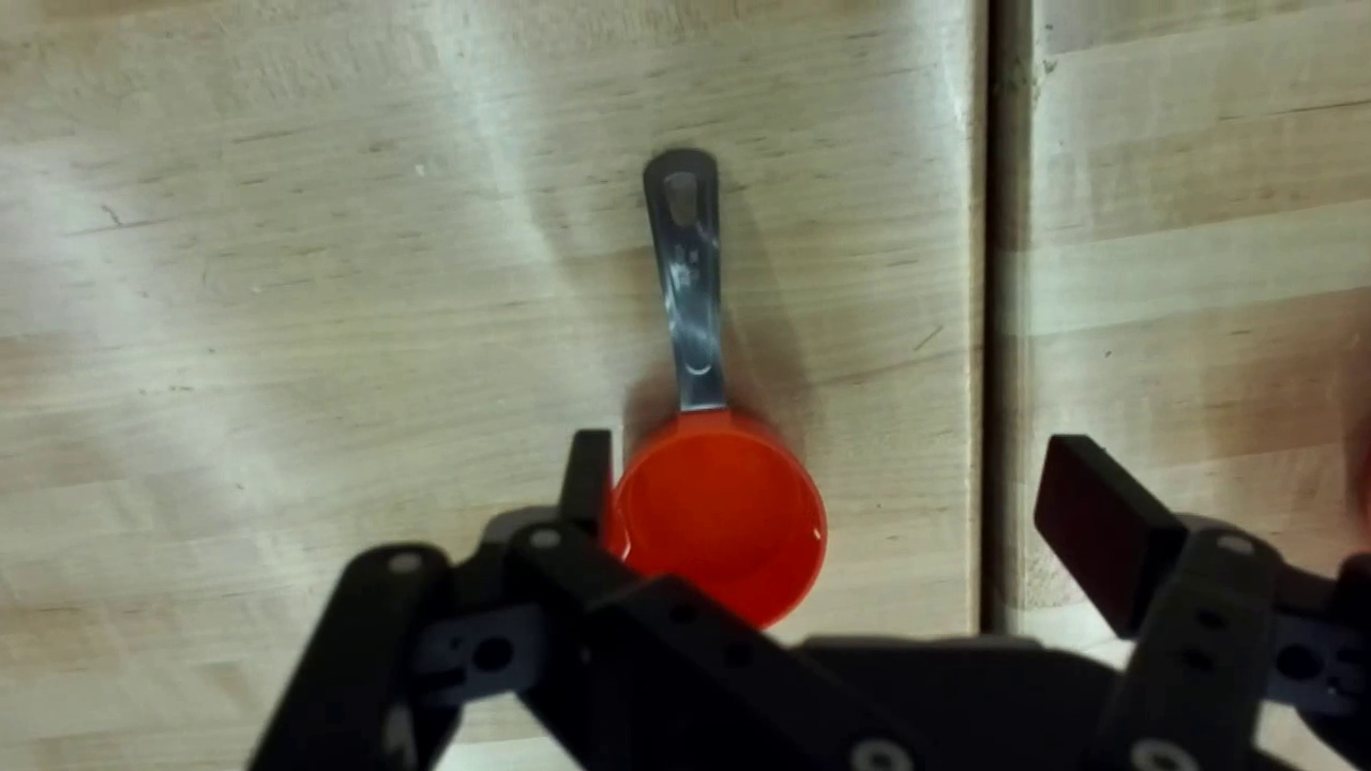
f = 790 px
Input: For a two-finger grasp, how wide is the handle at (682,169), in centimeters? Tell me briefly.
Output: The span of the handle at (682,169) from edge to edge is 1.6 centimeters.
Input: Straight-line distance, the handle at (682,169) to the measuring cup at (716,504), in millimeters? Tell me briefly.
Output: The distance from the handle at (682,169) to the measuring cup at (716,504) is 100 millimeters.
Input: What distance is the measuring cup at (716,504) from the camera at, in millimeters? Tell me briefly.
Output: The estimated depth of the measuring cup at (716,504) from the camera is 241 millimeters.
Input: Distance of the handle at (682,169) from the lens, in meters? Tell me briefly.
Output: From the viewpoint of this photo, the handle at (682,169) is 0.214 meters away.
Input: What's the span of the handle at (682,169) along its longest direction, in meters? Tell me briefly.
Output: The physical length of the handle at (682,169) comes to roughly 0.071 meters.
